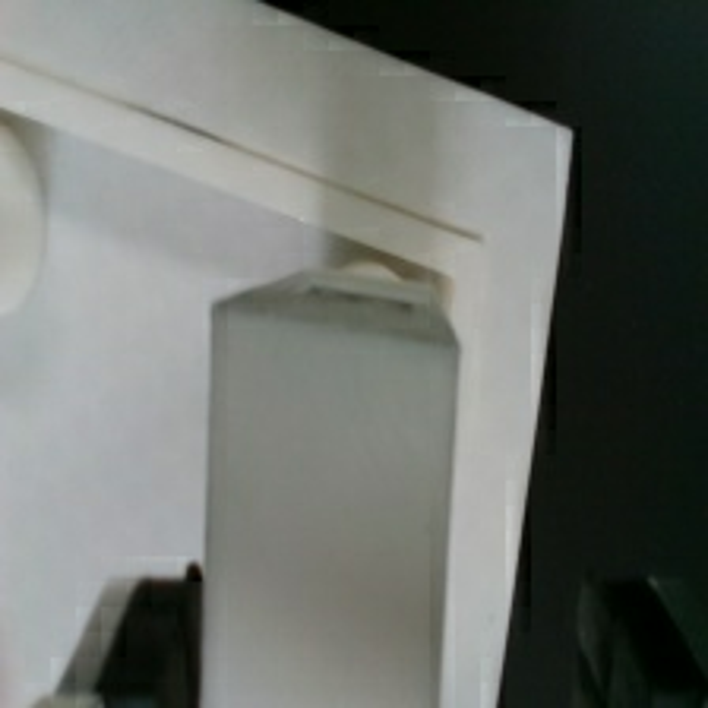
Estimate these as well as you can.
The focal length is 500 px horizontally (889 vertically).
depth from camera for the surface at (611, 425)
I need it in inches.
6.5 inches.
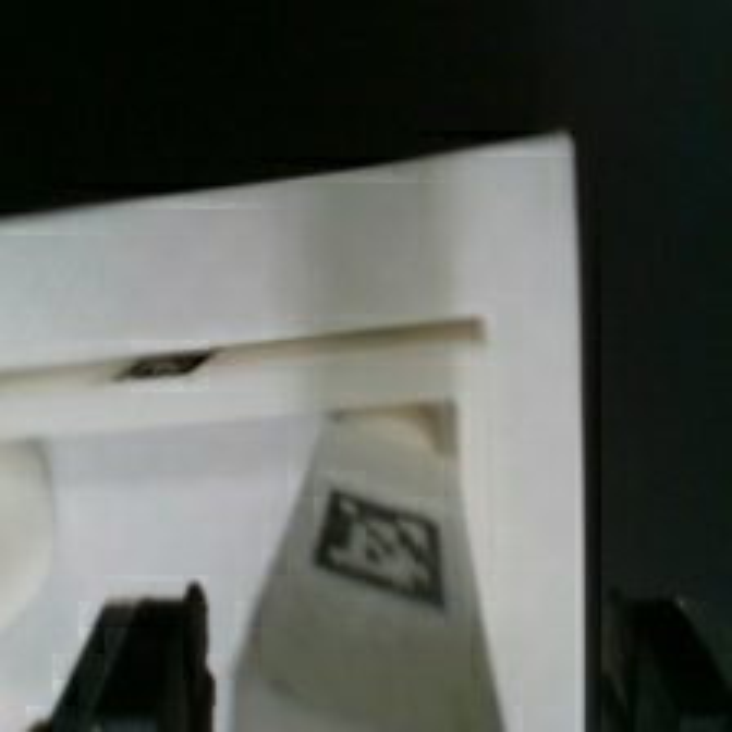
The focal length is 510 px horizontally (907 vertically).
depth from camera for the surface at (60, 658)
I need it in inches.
6.1 inches.
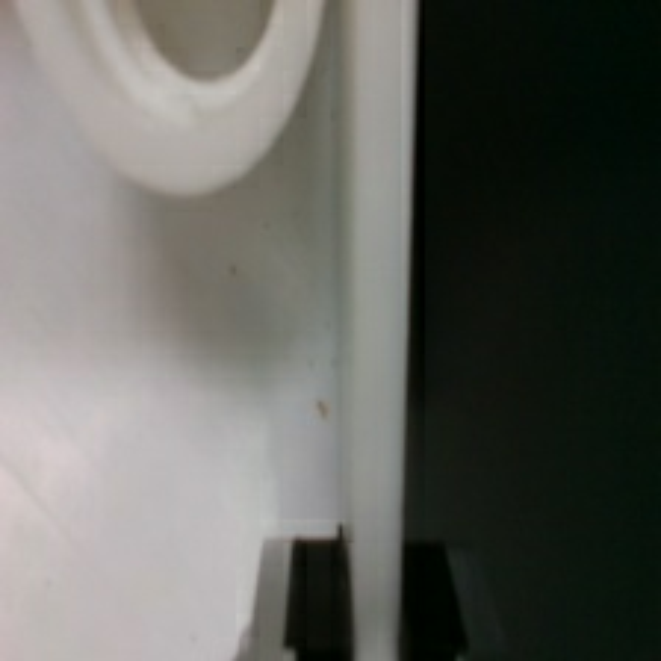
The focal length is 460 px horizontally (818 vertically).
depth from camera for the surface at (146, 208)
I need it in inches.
4.9 inches.
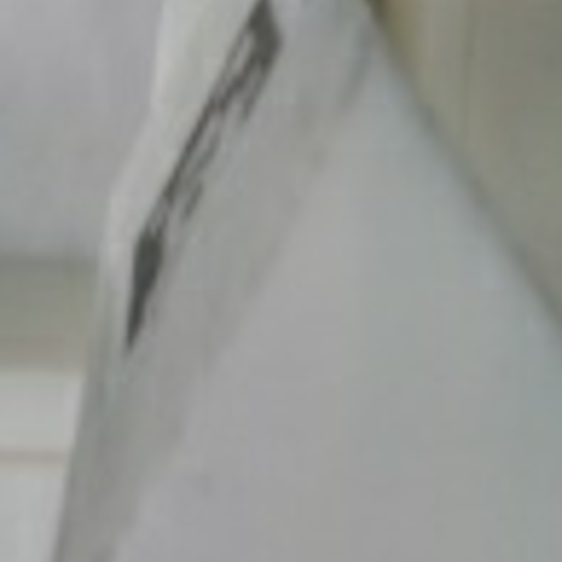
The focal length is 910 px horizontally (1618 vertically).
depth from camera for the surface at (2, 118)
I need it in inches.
5.5 inches.
